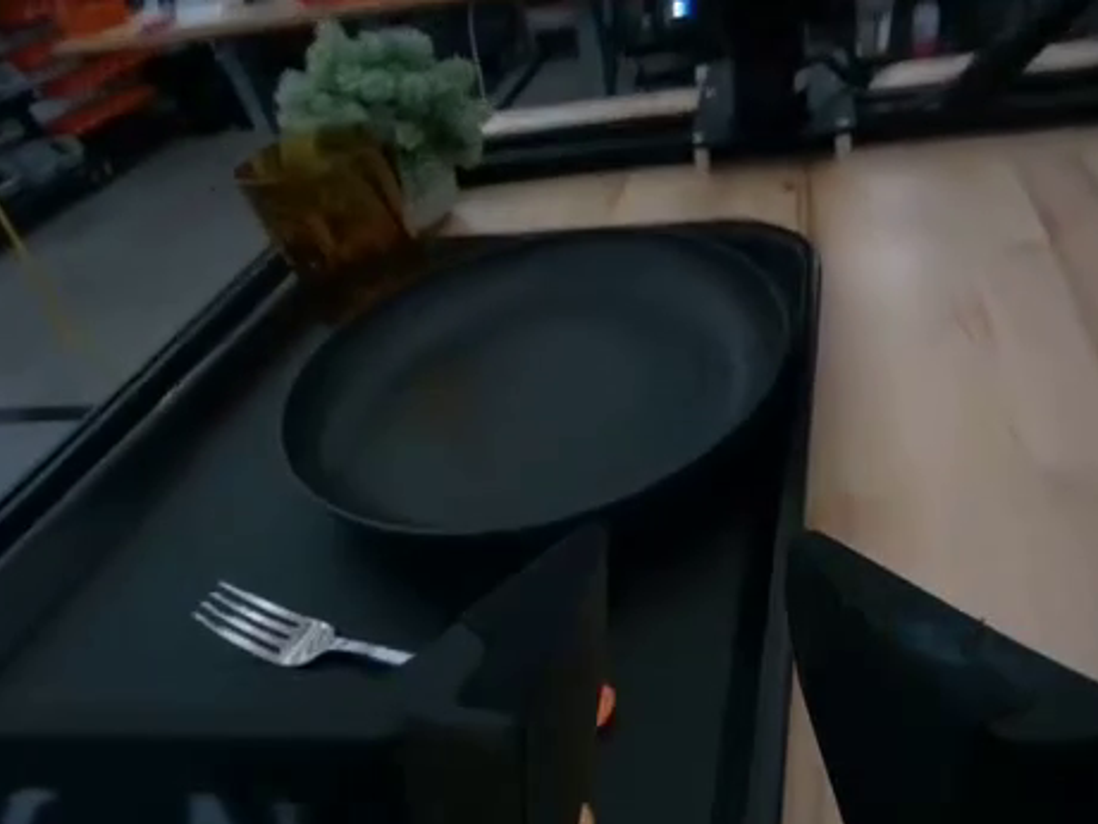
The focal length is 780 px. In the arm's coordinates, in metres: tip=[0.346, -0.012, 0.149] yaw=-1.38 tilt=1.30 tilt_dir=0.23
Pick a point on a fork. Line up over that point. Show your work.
Fork: pixel (287, 636)
Going straight down, the gripper lands: below the image
Error right in the image ≈ -0.178 m
Error up in the image ≈ 0.127 m
Image right, in the arm's axes = (cos(yaw), sin(yaw)) = (cos(-1.38), sin(-1.38)) = (0.190, -0.982)
Image up, in the arm's axes = (-sin(yaw), cos(yaw)) = (0.982, 0.190)
Move = error right × image right + error up × image up = -0.178 × (0.190, -0.982) + 0.127 × (0.982, 0.190) = (0.091, 0.199) m
Goal = tip + move = (0.346, -0.012) + (0.091, 0.199) = (0.437, 0.187) m
Length of the move = √(0.091² + 0.199²) = 0.219 m
Lined up already (within 0.02 m)? 0.219 ≥ 0.02, so no
